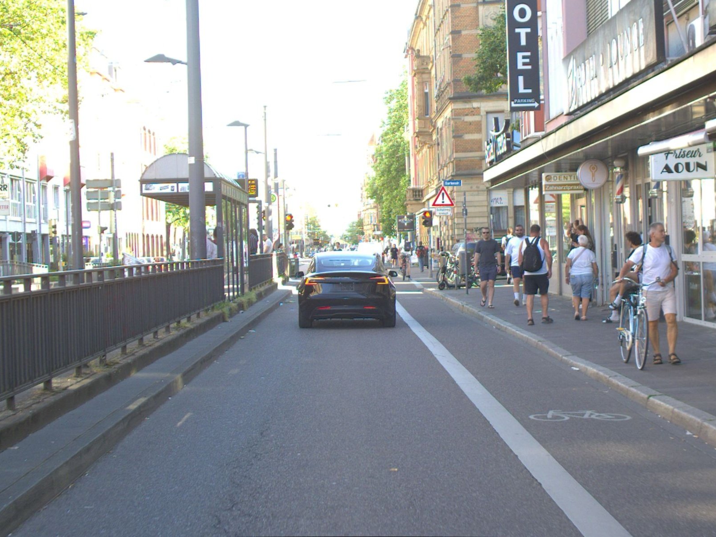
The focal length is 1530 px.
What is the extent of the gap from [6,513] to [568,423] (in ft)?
20.8

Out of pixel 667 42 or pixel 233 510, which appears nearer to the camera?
pixel 233 510

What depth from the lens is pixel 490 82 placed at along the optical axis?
198ft

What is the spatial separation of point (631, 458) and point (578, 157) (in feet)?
64.7

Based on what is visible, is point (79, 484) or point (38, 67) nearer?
point (79, 484)

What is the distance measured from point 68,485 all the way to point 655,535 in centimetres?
354

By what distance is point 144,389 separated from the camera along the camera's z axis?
14.8 meters

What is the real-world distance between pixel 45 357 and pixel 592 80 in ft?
56.4

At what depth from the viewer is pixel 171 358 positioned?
18529 millimetres

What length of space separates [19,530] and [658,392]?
8.22m

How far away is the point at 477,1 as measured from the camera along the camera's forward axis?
73513 mm

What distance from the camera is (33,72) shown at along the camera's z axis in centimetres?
6632

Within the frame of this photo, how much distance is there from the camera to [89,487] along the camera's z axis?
983 centimetres

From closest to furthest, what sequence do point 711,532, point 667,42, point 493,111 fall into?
point 711,532 < point 667,42 < point 493,111

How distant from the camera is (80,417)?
12.3m

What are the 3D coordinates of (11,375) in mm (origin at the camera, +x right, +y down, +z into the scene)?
(-2415, 740, 10683)

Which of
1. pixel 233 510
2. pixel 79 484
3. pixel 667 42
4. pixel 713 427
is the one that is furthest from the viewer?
pixel 667 42

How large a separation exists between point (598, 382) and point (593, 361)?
213 centimetres

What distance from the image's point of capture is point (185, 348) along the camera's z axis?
1968 centimetres

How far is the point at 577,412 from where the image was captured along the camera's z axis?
13901 mm

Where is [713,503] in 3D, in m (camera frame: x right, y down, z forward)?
(2.13, 1.40, 9.20)

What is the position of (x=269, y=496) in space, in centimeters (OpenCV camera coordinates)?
(-54, 139, 939)

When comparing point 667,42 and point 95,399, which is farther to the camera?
point 667,42
